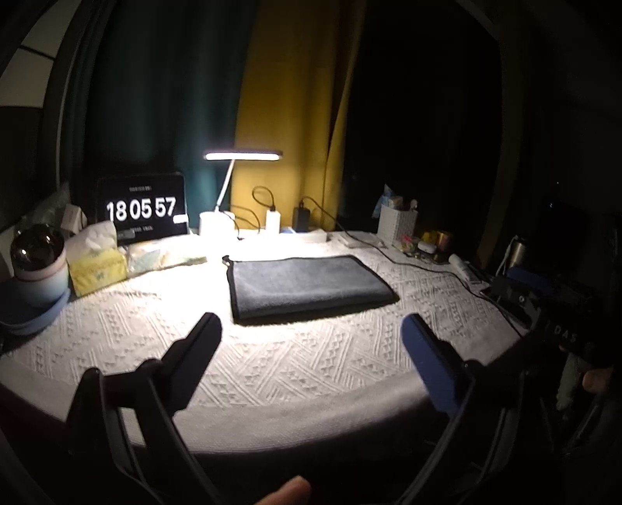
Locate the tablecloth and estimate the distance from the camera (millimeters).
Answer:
(311, 373), 262 millimeters

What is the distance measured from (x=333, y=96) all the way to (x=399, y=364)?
0.638 meters

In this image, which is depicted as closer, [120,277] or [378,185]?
[120,277]

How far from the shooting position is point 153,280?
37.4cm

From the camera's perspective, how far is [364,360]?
0.290 m

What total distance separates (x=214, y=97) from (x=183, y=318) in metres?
0.527

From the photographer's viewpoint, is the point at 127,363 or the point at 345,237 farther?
the point at 345,237

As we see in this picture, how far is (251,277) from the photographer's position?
1.447 ft

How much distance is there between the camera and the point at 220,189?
1.989 ft

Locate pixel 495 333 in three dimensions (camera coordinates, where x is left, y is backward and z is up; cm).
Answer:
(-35.9, -33.7, -16.0)

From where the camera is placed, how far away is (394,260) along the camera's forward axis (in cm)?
61.8

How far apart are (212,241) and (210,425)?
45.4 centimetres

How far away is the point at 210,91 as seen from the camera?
0.468 metres

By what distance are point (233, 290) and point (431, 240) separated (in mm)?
667

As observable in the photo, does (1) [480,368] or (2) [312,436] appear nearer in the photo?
(1) [480,368]

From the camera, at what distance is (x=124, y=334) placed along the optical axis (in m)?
0.242

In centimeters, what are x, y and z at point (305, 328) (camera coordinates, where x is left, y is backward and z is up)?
(0.6, -34.1, -11.5)

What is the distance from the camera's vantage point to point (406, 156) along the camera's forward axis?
2.539ft

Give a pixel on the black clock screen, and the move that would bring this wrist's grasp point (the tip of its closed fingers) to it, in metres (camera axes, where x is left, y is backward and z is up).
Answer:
[141, 208], offset (0.410, -0.339, 0.139)
